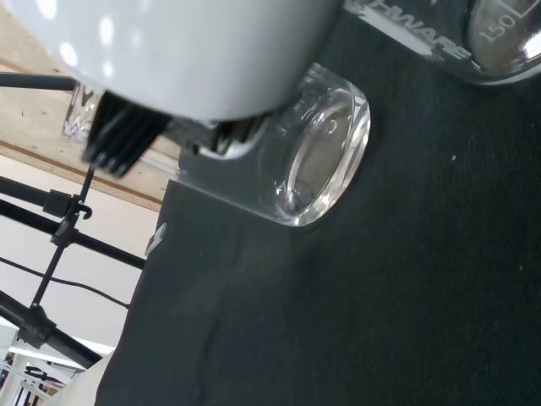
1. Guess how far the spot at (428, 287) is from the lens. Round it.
Roughly 5 in.
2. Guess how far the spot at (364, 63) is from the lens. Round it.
Roughly 8 in.
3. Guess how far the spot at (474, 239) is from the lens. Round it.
Roughly 5 in.
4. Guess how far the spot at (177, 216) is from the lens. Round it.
Roughly 17 in.
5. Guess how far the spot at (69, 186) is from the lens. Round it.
Roughly 74 in.
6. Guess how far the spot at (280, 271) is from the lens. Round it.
Roughly 8 in.
